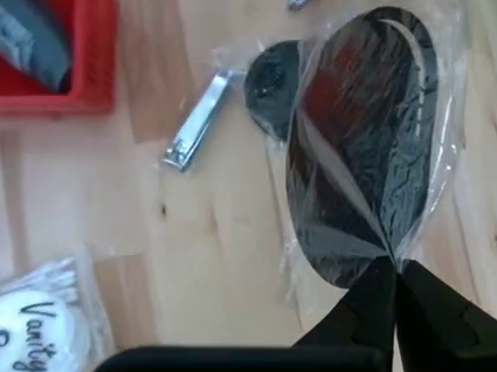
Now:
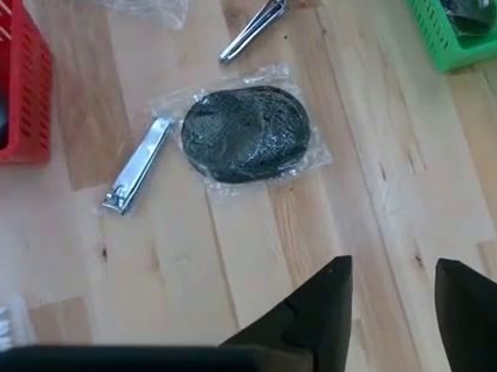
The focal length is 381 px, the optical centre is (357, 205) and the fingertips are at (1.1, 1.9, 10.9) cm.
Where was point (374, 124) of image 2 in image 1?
[454, 80]
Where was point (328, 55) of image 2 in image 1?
[406, 1]
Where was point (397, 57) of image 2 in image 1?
[485, 3]
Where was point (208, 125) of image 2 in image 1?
[273, 79]
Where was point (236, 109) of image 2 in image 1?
[303, 62]
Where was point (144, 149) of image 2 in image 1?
[205, 103]
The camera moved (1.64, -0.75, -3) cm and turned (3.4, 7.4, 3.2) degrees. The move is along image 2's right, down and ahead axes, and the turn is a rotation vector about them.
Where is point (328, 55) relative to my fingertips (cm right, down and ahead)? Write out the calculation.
Match in image 1: (406, 1)
Lens distortion: small
Without the rotation = (406, 1) rotated by (-3.4, -7.4, -3.2) degrees = (345, 29)
Disparity in y = 29 - 55 = -26 px
Pixels from centre = 29 - 205 = -176 px
Depth = (focal length · move down - pixels from centre · move ahead) / disparity = (381 · (-0.75) - (-176) · (-3)) / (-26) = (-285.75 - 528) / (-26) = -813.75 / (-26) = 31.3 cm
Right of the camera = (x - centre x) · depth / focal length = (328 - 357) · 31.3 / 381 = -2.4 cm
Down from the camera = (y - centre y) · depth / focal length = (55 - 205) · 31.3 / 381 = -12.3 cm
Offset = (right, down, depth) - fingertips = (-2.4, -12.3, 31.3) - (1.1, 1.9, 10.9) = (-3.5, -14.2, 20.4) cm
Between the fingers? no
